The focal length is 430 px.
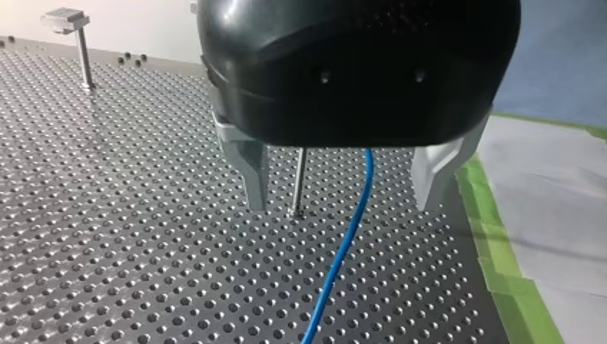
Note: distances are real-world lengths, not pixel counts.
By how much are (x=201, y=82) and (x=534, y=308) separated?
1.925 ft

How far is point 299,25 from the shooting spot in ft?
0.243

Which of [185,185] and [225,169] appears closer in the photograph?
[185,185]

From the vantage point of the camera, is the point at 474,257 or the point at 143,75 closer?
the point at 474,257

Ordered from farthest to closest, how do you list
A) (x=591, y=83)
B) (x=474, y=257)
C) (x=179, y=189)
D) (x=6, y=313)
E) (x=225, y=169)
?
(x=591, y=83)
(x=225, y=169)
(x=179, y=189)
(x=474, y=257)
(x=6, y=313)

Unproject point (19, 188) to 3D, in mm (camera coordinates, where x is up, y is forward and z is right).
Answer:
(-3, 453, -300)

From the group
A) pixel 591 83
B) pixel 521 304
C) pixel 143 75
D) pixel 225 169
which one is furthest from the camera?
pixel 591 83

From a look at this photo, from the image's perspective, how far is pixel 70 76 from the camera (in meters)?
0.689

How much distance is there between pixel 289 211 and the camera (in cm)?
47.1

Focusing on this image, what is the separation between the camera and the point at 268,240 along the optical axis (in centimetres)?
43.6

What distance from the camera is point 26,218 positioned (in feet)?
1.371

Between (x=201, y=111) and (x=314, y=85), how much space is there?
1.958ft

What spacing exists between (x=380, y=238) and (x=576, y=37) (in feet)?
2.885

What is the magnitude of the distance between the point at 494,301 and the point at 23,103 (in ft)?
2.090

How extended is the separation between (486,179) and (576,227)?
11.9 centimetres

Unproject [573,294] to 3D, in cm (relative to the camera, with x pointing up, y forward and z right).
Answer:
(-10.7, 43.1, 26.1)

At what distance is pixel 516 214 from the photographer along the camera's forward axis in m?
0.535

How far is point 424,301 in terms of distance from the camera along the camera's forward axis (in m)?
0.393

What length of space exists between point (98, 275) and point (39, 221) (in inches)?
3.88

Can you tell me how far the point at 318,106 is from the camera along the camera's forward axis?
0.282 feet

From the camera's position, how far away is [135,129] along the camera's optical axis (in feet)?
1.903

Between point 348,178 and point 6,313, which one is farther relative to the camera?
point 348,178

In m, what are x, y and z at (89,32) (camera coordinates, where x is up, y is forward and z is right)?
(0.433, 1.233, -0.618)
